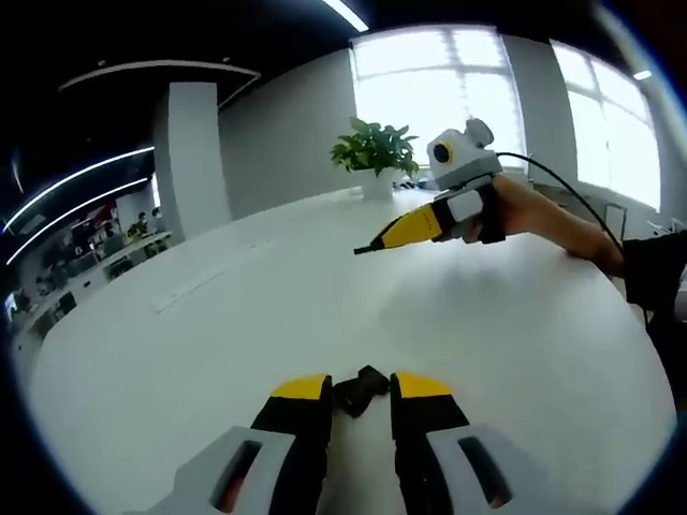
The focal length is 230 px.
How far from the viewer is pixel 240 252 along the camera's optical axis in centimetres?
44.5

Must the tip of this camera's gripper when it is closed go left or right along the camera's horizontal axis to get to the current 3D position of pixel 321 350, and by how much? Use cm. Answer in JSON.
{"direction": "left", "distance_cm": 2.2}

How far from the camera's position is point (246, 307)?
0.771 ft

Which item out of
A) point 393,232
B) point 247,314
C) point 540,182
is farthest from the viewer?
point 540,182

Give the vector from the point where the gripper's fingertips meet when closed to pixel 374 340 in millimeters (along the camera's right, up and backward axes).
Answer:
(18, -3, -45)

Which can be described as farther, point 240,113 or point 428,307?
point 240,113

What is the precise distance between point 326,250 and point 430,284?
198 millimetres

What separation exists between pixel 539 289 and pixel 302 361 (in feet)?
0.822

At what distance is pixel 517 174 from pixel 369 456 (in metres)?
2.378

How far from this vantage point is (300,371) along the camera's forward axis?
0.146 meters

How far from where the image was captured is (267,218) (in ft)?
2.687

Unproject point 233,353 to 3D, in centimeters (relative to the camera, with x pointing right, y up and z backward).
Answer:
(-10.3, -7.0, -16.6)

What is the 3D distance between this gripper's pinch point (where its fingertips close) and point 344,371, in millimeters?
26

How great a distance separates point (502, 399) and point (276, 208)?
115.8 cm

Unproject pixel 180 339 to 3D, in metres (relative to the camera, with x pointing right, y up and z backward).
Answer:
(-0.185, -0.073, -0.183)

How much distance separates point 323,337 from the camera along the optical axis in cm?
17.9

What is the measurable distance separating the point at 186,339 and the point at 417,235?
0.254 meters

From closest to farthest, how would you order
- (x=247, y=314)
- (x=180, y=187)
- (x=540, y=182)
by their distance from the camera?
(x=247, y=314) → (x=540, y=182) → (x=180, y=187)

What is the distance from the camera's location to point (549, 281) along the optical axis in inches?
7.82

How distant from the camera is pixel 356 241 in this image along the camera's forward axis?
401mm

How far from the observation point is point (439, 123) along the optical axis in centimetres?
177.3

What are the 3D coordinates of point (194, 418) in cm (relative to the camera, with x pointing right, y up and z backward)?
(-10.8, -10.0, -10.1)

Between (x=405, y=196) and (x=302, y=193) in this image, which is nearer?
(x=405, y=196)

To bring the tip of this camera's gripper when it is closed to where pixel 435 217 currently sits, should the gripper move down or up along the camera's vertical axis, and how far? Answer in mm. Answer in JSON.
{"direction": "up", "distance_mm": 98}

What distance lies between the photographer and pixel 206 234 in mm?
782

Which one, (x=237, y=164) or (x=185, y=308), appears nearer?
(x=185, y=308)

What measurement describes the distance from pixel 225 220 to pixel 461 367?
299.3 centimetres
